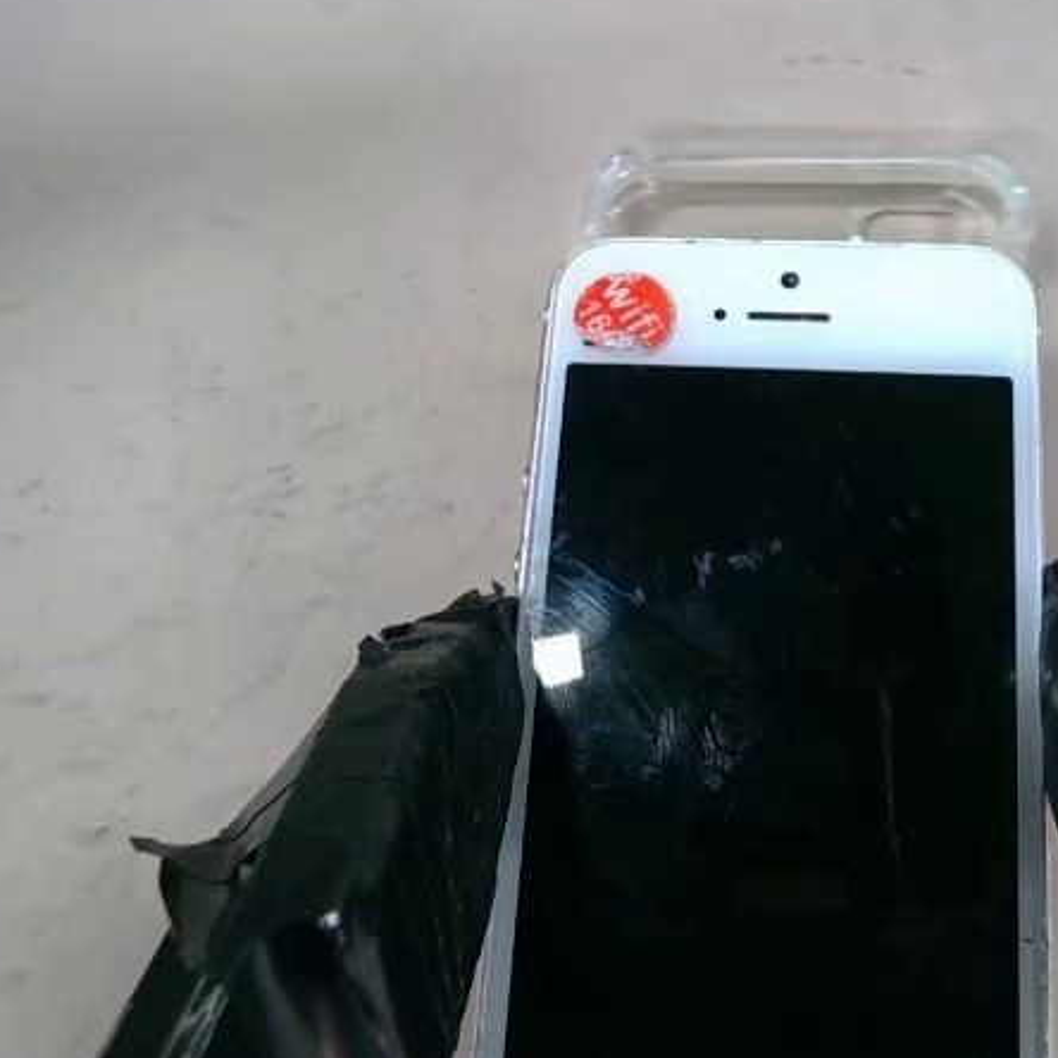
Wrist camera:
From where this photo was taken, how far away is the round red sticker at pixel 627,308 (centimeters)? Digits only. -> 10.5
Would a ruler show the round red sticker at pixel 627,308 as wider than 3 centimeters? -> No.
